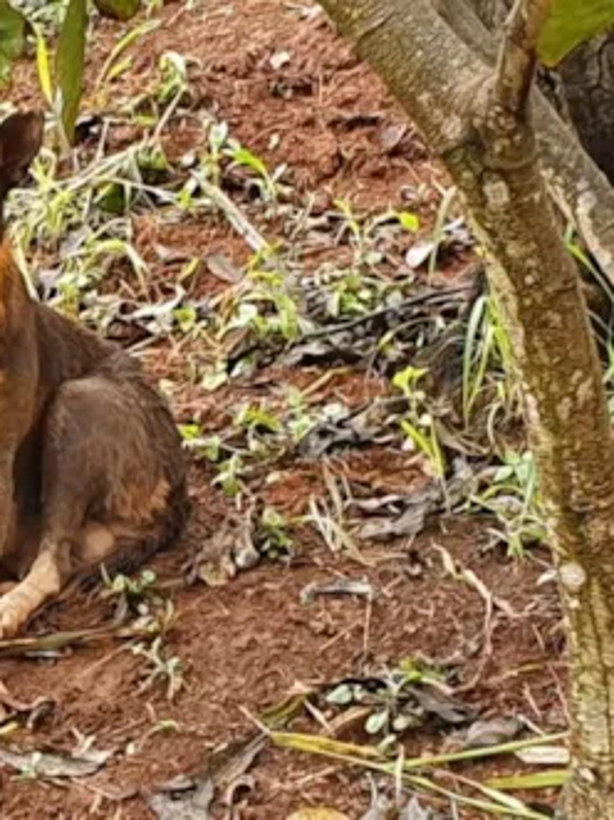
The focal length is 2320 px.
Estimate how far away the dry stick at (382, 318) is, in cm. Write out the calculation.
Edge pixels: (310, 339), (467, 283)
Physical size ≈ 35.4 cm
Apparent size = √((467 - 310)² + (339 - 283)²) = 167 px
Depth = focal length × physical size / apparent size = 2320 × 35.4 / 167 = 491.8 cm
